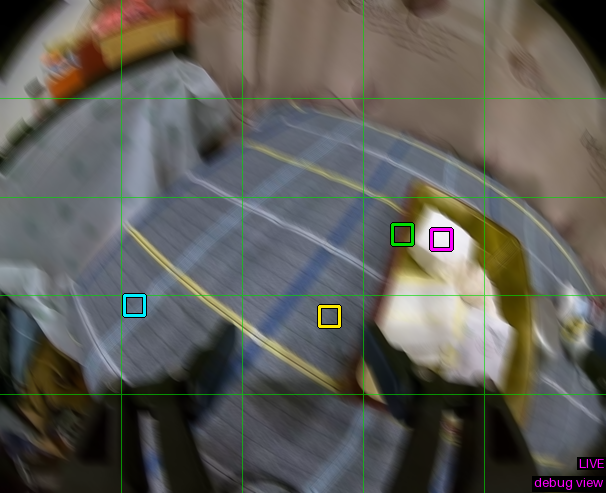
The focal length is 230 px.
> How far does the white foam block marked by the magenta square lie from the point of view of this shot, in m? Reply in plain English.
The camera depth at the white foam block marked by the magenta square is 0.206 metres.
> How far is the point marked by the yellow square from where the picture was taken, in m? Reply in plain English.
Relative to the camera, the point marked by the yellow square sits at a depth of 0.186 metres.
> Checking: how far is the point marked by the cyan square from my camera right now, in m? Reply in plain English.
As far as I can tell, the point marked by the cyan square is 0.174 metres from the camera.
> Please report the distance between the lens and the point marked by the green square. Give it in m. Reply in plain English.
The camera is separated from the point marked by the green square by 0.181 metres.
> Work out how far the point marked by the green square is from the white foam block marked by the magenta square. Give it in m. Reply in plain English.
A straight line from the point marked by the green square to the white foam block marked by the magenta square would be 0.065 metres long.
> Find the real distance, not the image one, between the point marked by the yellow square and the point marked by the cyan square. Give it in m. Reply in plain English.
Measured in 3D, the distance from the point marked by the yellow square to the point marked by the cyan square is 0.179 metres.
